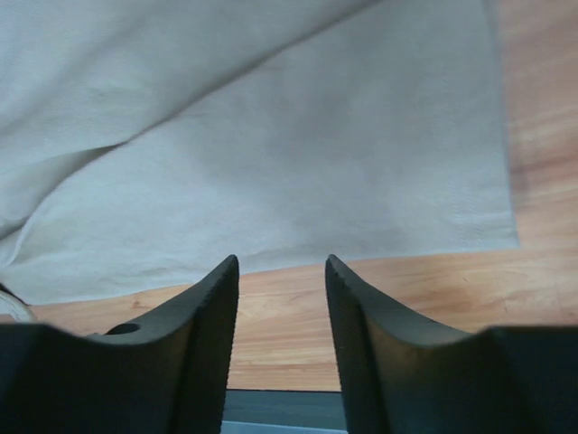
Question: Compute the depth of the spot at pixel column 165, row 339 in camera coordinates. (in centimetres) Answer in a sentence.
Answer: The depth of the spot at pixel column 165, row 339 is 6.4 cm.

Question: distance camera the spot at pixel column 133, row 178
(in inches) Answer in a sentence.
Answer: From the lens, the spot at pixel column 133, row 178 is about 8.3 in away.

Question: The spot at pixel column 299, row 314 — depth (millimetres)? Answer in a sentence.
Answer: In this image, the depth of the spot at pixel column 299, row 314 is roughly 286 mm.

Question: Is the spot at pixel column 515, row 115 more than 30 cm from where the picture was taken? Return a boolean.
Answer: False

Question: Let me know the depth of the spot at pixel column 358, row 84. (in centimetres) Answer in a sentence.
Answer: The spot at pixel column 358, row 84 has a depth from the camera of 14.2 cm.

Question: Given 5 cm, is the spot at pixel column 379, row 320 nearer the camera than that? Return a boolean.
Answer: False

